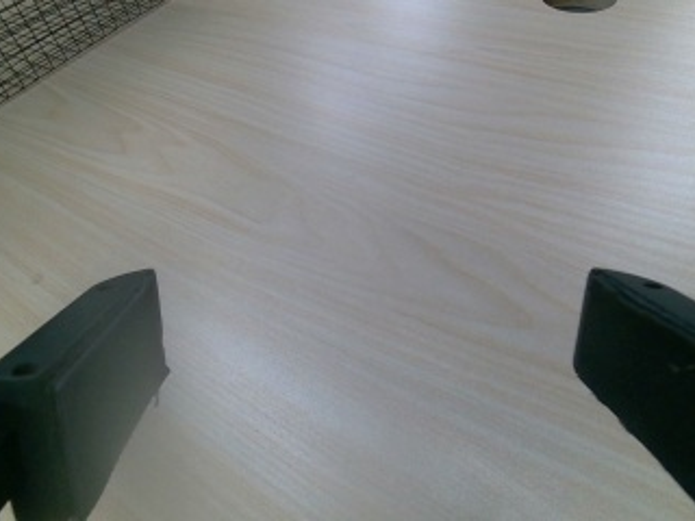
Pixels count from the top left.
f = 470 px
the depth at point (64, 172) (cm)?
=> 26.7 cm.
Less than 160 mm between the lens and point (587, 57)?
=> No.
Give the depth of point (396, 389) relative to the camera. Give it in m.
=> 0.172 m.
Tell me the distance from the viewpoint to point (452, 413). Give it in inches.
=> 6.5 in.
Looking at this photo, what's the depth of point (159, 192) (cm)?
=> 24.9 cm.
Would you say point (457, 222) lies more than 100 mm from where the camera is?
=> Yes.
